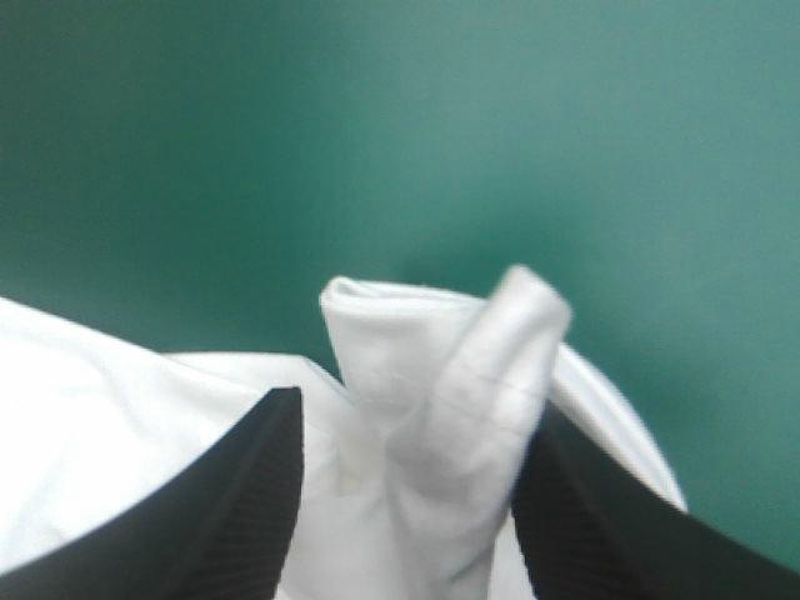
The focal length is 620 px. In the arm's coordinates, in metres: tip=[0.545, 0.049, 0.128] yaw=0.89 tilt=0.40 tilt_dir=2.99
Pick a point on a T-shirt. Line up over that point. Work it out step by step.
T-shirt: at (425, 339)
Where the gripper would land: (405, 433)
Error right in the image ≈ 0.003 m
Error up in the image ≈ 0.018 m
Image right, in the arm's axes = (cos(yaw), sin(yaw)) = (cos(0.89), sin(0.89)) = (0.629, 0.777)
Image up, in the arm's axes = (-sin(yaw), cos(yaw)) = (-0.777, 0.629)
Move = error right · image right + error up · image up = 0.003 · (0.629, 0.777) + 0.018 · (-0.777, 0.629) = (-0.012, 0.014) m
Goal = tip + move = (0.545, 0.049) + (-0.012, 0.014) = (0.533, 0.063) m
Distance to move = √((-0.012)² + 0.014²) = 0.018 m
Already lined up (within 0.02 m)? 0.018 < 0.02, so yes
